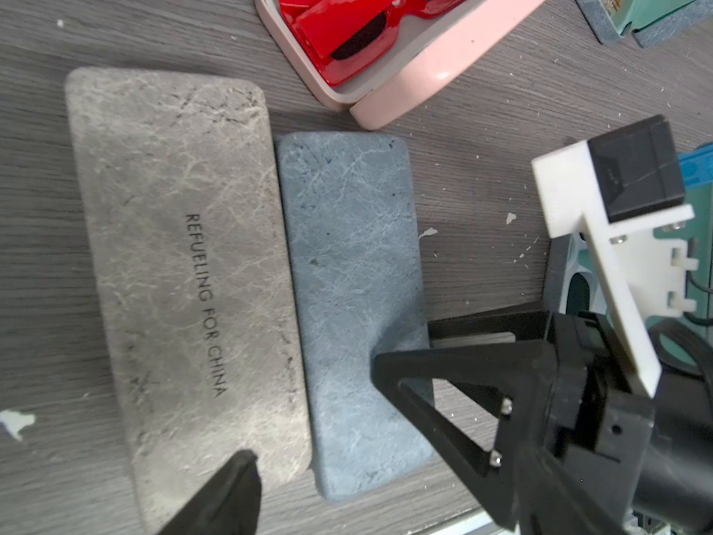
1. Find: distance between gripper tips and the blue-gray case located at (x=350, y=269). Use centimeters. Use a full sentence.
The distance from the fingertips to the blue-gray case located at (x=350, y=269) is 8.4 cm.
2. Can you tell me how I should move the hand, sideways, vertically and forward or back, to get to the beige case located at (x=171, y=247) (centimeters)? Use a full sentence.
In the tool frame, the beige case located at (x=171, y=247) is offset from the fingertips by 7.4 cm to the left, 3.7 cm up and 5.4 cm forward.
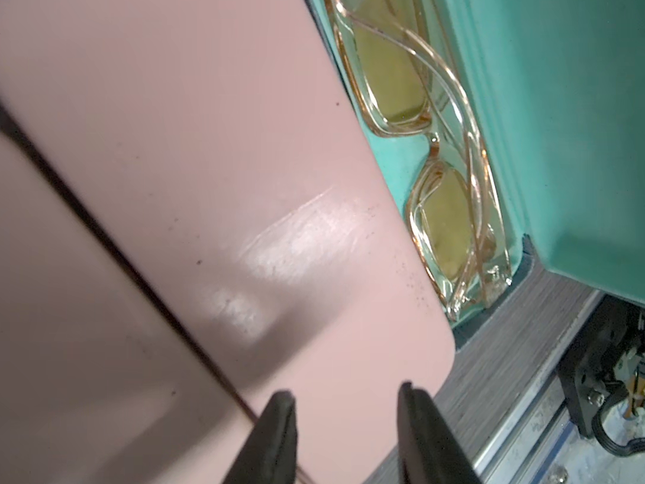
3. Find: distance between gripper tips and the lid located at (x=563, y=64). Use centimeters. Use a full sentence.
The distance from the fingertips to the lid located at (x=563, y=64) is 12.9 cm.
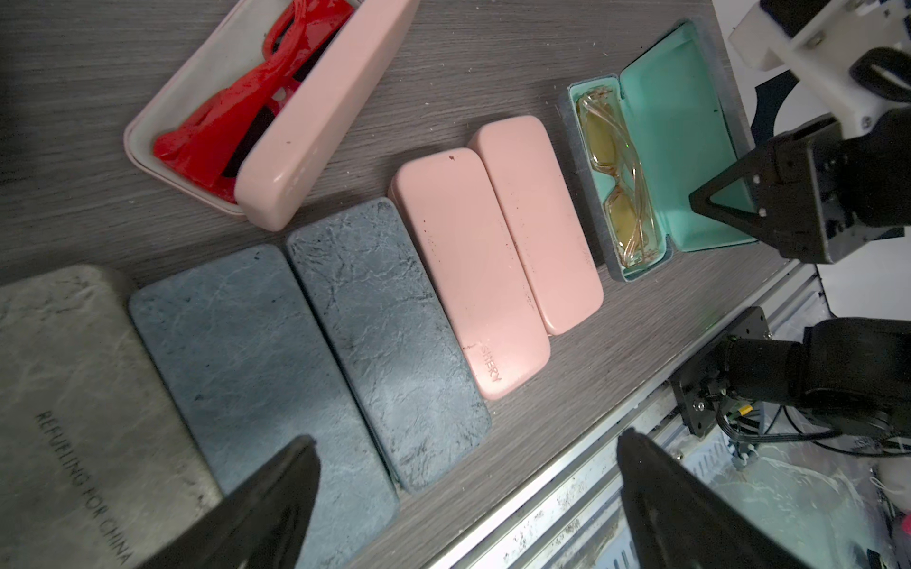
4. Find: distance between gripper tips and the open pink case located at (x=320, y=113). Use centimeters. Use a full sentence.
The distance from the fingertips to the open pink case located at (x=320, y=113) is 13.7 cm.
